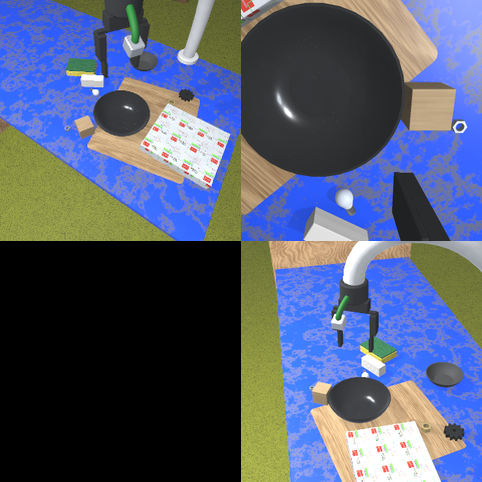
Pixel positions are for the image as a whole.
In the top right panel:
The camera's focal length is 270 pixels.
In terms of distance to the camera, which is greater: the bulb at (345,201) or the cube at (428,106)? The bulb.
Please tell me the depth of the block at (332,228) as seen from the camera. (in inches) ~14.0 in.
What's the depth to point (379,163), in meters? ~0.366 m.
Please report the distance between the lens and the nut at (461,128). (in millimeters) ~355 mm.
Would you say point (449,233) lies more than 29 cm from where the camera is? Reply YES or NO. YES.
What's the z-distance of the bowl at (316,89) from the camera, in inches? ~12.8 in.
